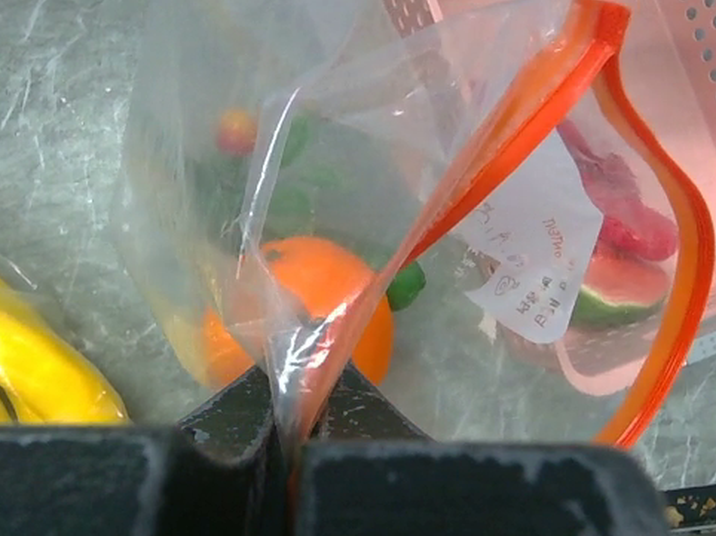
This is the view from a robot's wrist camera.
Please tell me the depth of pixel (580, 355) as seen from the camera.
32.2 centimeters or so.
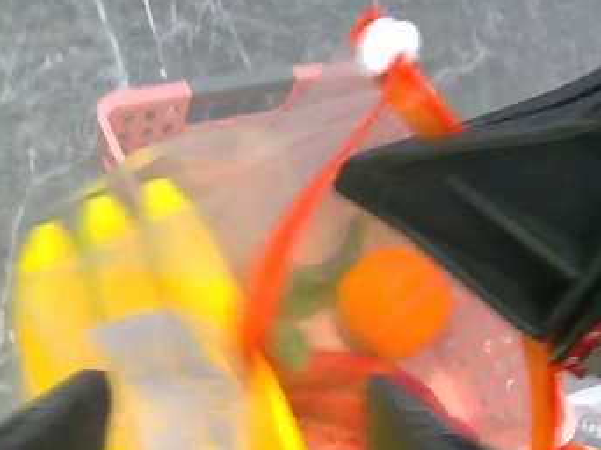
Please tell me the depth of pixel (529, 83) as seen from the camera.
74.0 centimeters or so.
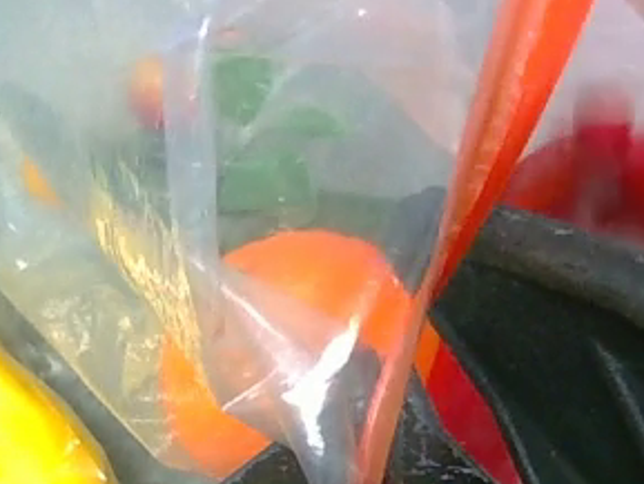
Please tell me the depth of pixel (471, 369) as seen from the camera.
11.9 centimeters or so.
